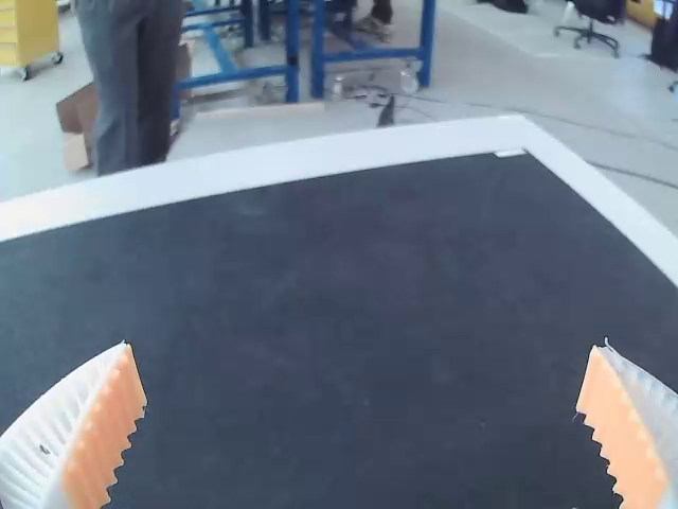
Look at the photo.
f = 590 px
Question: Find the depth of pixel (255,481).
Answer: 49.3 centimetres

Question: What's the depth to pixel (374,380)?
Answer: 60.4 centimetres

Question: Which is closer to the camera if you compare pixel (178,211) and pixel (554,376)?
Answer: pixel (554,376)

